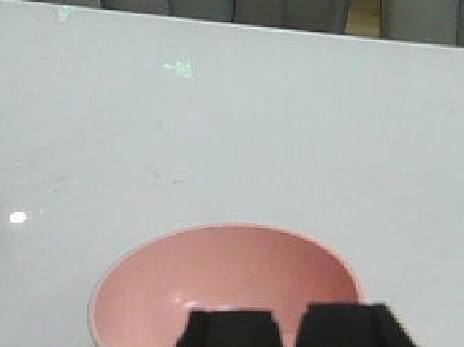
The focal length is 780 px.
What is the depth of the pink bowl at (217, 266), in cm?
40.7
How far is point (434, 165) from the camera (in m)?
0.64
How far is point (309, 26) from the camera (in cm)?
134.4
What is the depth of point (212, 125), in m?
0.71
